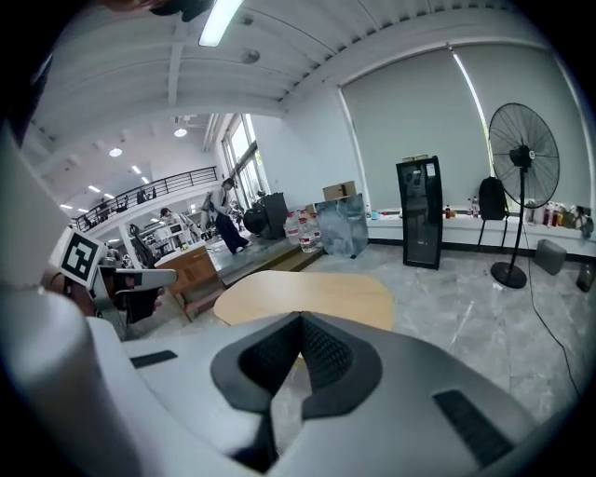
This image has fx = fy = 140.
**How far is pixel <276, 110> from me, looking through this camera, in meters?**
2.103 m.

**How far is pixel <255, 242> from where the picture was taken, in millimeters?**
2982 mm.

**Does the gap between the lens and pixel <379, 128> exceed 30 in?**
Yes.

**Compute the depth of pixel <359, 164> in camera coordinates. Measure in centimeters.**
191.0 cm.

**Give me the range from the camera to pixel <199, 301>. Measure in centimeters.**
151.2 cm.

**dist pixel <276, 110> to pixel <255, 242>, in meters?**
2.718 m.

